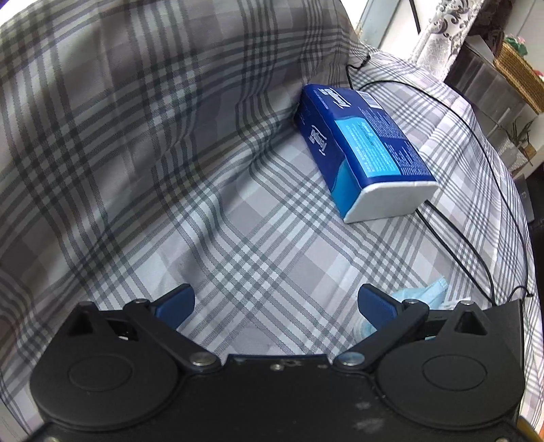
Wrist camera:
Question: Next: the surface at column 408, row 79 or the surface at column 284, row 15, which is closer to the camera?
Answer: The surface at column 284, row 15.

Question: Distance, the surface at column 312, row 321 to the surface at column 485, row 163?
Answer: Approx. 492 millimeters.

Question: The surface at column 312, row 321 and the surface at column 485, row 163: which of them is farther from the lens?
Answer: The surface at column 485, row 163.

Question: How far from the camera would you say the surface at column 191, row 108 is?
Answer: Approx. 166 millimeters.

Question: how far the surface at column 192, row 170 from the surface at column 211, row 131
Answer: Approx. 39 millimeters.

